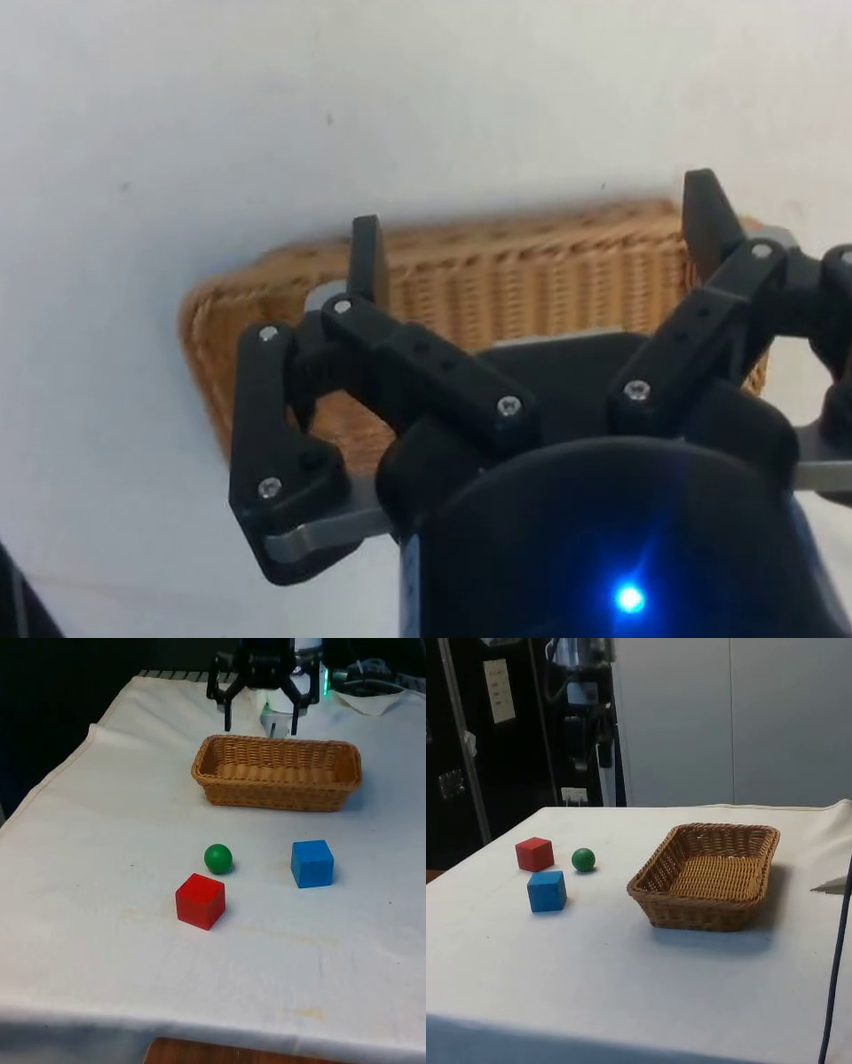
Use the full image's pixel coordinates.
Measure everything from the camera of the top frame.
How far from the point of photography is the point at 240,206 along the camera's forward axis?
45.8 centimetres

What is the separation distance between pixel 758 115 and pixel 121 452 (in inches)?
17.03

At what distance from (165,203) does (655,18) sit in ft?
0.860

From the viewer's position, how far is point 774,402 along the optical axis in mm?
559

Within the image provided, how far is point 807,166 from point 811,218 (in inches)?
1.33

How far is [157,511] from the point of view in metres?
0.600

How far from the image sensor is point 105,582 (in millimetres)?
644

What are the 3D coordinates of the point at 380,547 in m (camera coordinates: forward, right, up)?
(0.632, -0.033, -0.170)

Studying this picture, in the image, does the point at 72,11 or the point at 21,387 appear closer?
the point at 72,11

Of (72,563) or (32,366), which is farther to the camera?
(72,563)

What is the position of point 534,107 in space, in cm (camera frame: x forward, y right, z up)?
(43.0, 5.4, 10.6)

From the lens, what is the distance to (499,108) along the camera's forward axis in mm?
430

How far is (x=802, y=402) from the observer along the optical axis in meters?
0.558

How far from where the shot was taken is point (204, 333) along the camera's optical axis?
0.428 m

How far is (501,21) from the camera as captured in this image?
0.404 meters

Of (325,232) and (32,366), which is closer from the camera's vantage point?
(325,232)

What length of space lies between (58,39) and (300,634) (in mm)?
490
